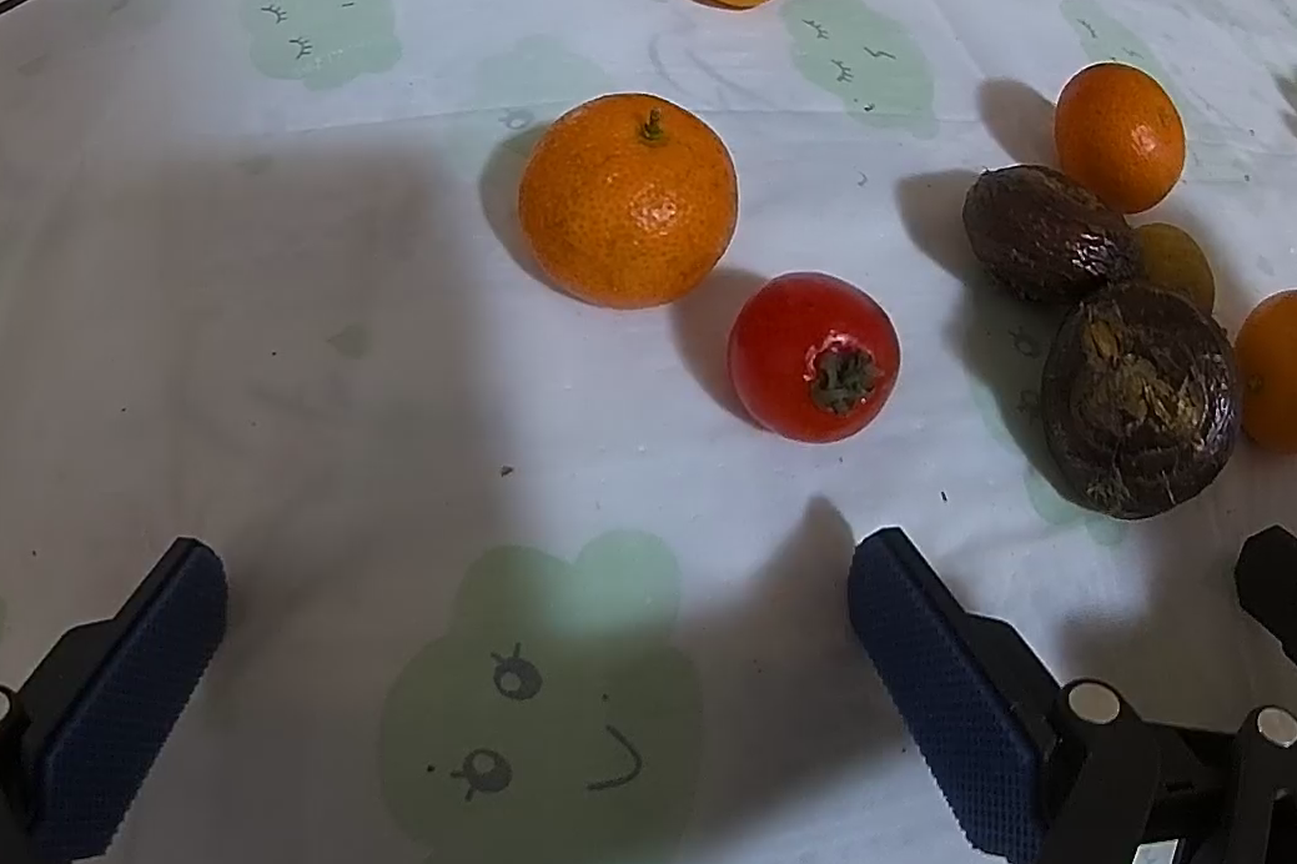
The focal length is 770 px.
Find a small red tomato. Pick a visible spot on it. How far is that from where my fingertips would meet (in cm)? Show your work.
Where the fingertips would meet: at (534, 525), depth ≈ 13.1 cm
Small red tomato: at (809, 342), depth ≈ 11.1 cm
Forward = object depth - fingertip depth = 11.1 - 13.1 = -2.0 cm
Right of the fingertips ≈ 4.2 cm
Down from the fingertips ≈ -3.2 cm
Distance = √(forward² + right² + down²) = √((-2.0)² + 4.2² + (-3.2)²) = 5.6 cm
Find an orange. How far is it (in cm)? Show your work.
Position in the image: (629, 190)
Edges: (531, 153), (724, 250)
Apparent size = √((724 - 531)² + (250 - 153)²) = 216 px
True size ≈ 3.7 cm
Depth = focal length × true size / apparent size = 770 × 3.7 / 216 = 13.2 cm
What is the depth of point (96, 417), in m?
0.130
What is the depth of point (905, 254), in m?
0.150
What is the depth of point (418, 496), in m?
0.121
